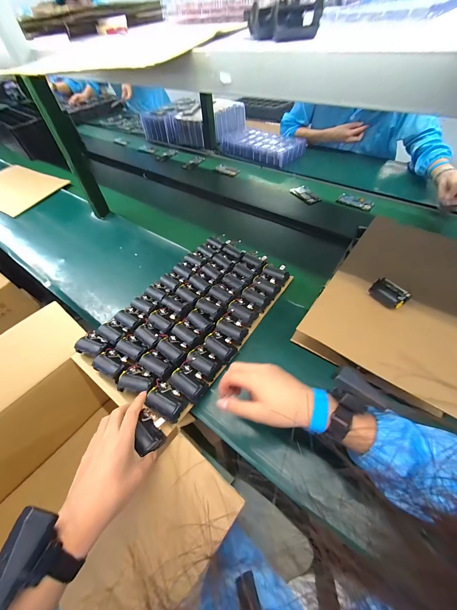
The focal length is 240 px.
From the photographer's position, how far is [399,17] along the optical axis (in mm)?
410

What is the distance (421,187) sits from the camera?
0.957 meters

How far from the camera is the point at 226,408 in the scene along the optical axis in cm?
35.8

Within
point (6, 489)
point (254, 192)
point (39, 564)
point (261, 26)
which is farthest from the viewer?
point (254, 192)

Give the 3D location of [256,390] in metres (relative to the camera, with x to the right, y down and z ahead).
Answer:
(0.041, 0.124, 0.347)

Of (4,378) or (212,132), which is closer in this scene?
(4,378)

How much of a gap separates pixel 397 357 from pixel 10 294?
1483mm

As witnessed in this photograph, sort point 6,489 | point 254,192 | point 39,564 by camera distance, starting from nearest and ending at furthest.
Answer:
point 39,564 → point 6,489 → point 254,192

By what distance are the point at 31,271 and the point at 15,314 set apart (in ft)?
1.803

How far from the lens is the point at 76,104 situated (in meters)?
1.690

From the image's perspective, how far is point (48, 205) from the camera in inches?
41.98

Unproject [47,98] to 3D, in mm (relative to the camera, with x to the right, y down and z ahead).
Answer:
(-491, -559, 648)

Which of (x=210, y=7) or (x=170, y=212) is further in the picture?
(x=170, y=212)

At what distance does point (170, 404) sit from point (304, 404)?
237mm

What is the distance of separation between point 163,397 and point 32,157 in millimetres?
1574

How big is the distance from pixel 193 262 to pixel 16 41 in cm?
64.7

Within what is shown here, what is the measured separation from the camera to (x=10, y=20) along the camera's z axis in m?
0.541

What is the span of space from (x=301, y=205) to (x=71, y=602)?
1214mm

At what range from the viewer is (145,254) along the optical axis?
31.09 inches

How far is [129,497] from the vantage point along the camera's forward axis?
12.69 inches

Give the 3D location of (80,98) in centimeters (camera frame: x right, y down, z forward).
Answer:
(-106.5, -148.6, 172.2)

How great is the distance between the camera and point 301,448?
439 millimetres
